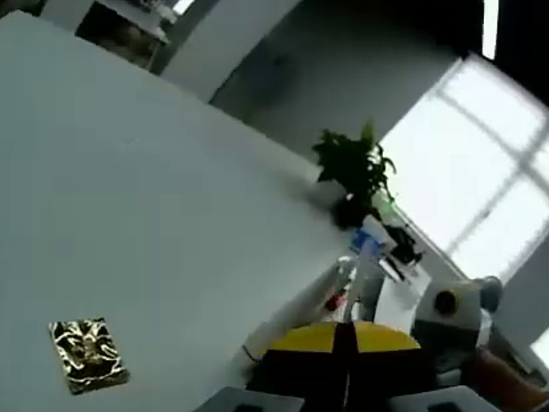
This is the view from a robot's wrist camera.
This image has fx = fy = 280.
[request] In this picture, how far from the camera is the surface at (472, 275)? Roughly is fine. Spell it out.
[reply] One hundred ninety-two centimetres.
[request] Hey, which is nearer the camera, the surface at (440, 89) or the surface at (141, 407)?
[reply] The surface at (141, 407).
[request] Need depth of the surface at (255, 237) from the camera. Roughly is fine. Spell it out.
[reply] Fifty-seven centimetres.
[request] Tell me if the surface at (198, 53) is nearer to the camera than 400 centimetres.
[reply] Yes.
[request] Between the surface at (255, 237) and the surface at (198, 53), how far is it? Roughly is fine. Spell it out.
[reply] Two hundred forty-three centimetres.
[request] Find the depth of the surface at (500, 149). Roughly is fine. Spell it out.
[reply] One hundred eighty-seven centimetres.
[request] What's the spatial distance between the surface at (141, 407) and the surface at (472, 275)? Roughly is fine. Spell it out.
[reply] Two hundred fifty-four centimetres.
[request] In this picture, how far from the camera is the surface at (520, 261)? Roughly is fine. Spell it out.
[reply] One hundred sixty-eight centimetres.
